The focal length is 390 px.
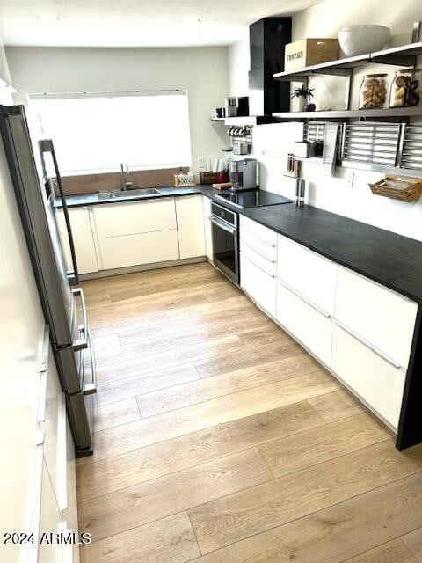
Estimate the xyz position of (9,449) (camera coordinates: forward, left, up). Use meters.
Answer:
(0.89, 0.46, -0.38)

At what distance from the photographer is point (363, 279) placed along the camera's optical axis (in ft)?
6.84

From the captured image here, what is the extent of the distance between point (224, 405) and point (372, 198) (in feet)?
5.87

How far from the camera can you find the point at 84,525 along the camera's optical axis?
1747 millimetres

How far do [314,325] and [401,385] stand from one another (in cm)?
79

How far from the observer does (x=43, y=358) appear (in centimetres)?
157

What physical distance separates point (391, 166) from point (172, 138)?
2.98 m

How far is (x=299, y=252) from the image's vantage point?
2.67 m

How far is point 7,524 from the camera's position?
0.79 meters

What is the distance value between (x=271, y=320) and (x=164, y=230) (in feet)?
5.85

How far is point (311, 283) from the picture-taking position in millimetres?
2582

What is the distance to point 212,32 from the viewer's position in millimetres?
3748

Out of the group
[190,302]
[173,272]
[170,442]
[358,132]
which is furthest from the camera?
[173,272]

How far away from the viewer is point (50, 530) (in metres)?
1.16

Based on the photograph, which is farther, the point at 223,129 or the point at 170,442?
the point at 223,129

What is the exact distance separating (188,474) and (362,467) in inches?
34.6

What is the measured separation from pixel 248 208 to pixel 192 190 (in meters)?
1.28

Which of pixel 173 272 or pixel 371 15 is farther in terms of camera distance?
pixel 173 272

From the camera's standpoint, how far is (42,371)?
1481 mm

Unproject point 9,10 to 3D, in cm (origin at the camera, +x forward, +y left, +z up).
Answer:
(267, 138, 186)

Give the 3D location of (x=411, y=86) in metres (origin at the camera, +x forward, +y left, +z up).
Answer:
(2.15, -1.11, 1.07)

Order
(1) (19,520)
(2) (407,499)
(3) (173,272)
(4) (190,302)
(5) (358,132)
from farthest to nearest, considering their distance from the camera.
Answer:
(3) (173,272) → (4) (190,302) → (5) (358,132) → (2) (407,499) → (1) (19,520)

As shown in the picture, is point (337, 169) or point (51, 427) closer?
point (51, 427)
